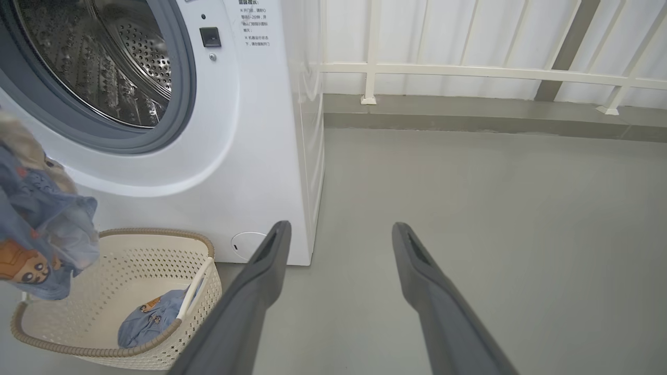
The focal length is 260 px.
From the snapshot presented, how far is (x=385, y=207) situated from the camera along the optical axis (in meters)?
0.72

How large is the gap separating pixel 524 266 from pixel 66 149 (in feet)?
3.02

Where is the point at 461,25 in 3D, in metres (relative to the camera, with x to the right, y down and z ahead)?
(0.492, -0.622, 0.979)

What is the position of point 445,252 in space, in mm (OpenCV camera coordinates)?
(259, 153, 603)

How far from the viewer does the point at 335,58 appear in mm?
1066

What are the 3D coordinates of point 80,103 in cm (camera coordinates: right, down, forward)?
(-43.1, -14.3, 42.3)

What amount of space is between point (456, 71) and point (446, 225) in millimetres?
714

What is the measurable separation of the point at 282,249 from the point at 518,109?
4.417ft

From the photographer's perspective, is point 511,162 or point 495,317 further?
point 511,162

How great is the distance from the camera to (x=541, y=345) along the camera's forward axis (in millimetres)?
443

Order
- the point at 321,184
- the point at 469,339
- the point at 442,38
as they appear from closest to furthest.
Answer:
the point at 469,339
the point at 321,184
the point at 442,38

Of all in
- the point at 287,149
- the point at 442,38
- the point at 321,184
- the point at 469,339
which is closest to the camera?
the point at 469,339

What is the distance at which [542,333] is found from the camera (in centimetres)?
45.9

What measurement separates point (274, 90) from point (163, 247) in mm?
398

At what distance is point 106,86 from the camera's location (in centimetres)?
45.8

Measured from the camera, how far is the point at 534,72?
3.383ft

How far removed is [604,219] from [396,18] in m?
0.93

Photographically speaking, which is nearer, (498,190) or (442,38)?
(498,190)

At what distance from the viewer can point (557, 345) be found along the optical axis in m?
0.44

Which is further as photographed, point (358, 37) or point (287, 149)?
point (358, 37)

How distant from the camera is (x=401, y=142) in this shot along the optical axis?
1011 mm

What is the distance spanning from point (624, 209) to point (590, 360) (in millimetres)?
535

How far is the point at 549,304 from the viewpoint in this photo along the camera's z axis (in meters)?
0.50
